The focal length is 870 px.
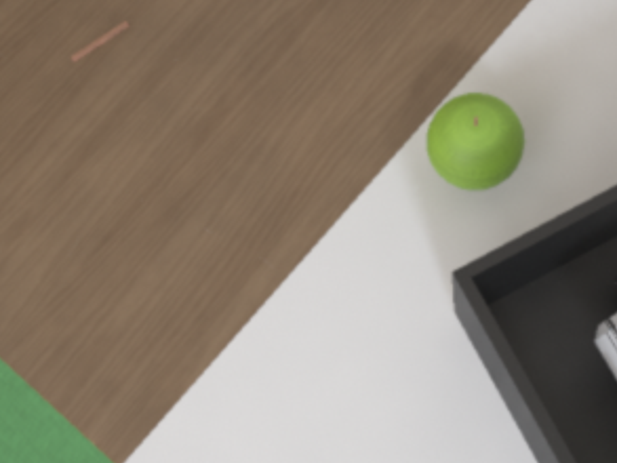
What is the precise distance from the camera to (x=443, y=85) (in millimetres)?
623

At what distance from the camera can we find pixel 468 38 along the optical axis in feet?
2.065

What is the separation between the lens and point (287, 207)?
0.618 metres

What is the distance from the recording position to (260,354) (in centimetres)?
59.3

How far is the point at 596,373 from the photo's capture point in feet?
1.800

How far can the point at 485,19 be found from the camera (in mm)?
631

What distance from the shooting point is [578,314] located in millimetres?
560

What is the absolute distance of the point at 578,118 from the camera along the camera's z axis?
1.963ft
